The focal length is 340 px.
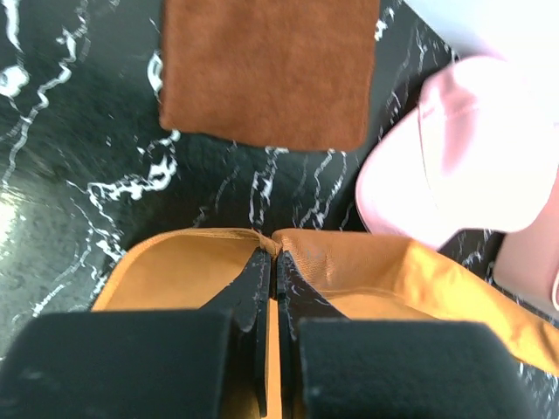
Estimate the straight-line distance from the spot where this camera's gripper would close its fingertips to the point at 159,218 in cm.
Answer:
15.0

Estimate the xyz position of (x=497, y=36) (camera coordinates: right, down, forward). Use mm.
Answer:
(222, -181, 346)

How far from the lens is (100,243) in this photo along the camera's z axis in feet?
0.817

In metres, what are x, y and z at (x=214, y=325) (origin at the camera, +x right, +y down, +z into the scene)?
(-0.008, 0.013, 0.039)

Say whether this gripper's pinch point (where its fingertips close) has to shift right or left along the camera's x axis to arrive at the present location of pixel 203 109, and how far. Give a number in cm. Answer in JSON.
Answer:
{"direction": "left", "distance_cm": 5.6}

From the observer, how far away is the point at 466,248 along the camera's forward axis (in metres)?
0.455

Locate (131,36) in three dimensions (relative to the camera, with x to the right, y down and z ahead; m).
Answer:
(-0.107, -0.126, 0.241)

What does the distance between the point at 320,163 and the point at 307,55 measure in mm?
98

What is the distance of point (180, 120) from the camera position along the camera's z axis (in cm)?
24.8

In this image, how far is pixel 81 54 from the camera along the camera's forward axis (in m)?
0.228

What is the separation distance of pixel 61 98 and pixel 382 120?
0.942ft

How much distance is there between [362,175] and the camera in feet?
1.132

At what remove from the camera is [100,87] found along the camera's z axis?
0.774 feet

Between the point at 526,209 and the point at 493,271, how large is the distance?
16.6cm

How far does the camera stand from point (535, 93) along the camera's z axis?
40.9 cm

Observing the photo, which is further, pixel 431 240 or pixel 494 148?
pixel 431 240

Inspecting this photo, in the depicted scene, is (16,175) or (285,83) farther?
(285,83)

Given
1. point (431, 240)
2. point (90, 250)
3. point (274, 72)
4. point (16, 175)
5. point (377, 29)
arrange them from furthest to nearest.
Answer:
point (431, 240), point (377, 29), point (274, 72), point (90, 250), point (16, 175)

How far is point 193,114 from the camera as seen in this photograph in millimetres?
250

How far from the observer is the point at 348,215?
1.161ft

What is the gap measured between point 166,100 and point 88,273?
13.8cm

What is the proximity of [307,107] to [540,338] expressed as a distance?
249 mm

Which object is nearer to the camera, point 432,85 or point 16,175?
point 16,175

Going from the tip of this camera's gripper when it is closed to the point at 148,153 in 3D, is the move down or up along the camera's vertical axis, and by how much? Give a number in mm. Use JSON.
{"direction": "up", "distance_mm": 64}

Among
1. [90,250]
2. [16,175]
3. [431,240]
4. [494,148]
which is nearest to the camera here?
[16,175]

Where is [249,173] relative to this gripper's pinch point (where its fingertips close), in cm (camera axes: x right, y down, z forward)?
(-2.5, -5.4, 14.8)

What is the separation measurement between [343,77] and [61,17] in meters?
0.211
